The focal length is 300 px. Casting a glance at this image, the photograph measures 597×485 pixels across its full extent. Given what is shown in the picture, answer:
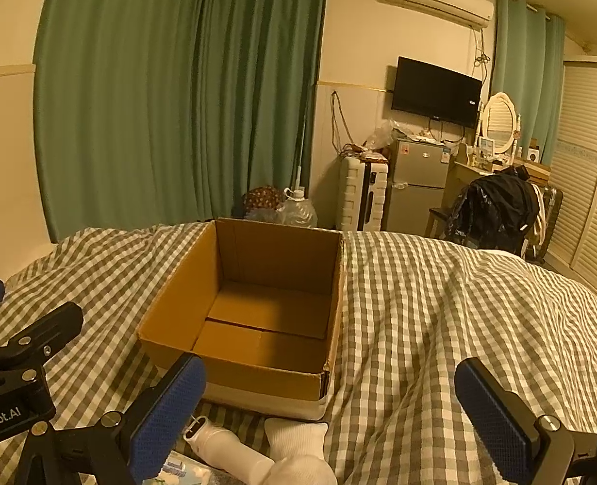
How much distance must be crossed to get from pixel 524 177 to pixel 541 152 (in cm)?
145.4

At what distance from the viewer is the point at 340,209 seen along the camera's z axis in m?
2.036

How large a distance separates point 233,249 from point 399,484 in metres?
0.362

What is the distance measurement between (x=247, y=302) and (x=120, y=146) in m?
1.175

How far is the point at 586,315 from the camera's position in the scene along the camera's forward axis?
37.3 centimetres

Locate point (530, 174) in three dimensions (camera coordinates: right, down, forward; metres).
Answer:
(1.723, -0.571, 1.721)

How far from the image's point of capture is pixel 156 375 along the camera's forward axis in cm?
30.7

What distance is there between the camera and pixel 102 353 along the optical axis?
0.921 feet

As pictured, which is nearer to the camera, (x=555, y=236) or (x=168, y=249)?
(x=168, y=249)

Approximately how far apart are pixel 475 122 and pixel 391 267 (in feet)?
7.322

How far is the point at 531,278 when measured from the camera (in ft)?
1.535

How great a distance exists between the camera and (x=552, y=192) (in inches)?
70.03

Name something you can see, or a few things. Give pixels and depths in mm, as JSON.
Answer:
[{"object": "bed", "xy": [453, 313], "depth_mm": 328}, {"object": "sock roll", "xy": [296, 483], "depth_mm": 162}, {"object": "box", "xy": [176, 317], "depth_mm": 319}]

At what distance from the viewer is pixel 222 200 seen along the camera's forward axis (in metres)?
2.390

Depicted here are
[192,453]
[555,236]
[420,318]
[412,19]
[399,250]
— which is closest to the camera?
[192,453]

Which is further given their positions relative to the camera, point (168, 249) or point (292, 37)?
point (292, 37)

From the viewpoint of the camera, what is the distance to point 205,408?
11.18 inches

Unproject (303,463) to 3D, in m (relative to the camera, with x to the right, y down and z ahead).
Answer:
(-0.001, 0.167, 0.183)
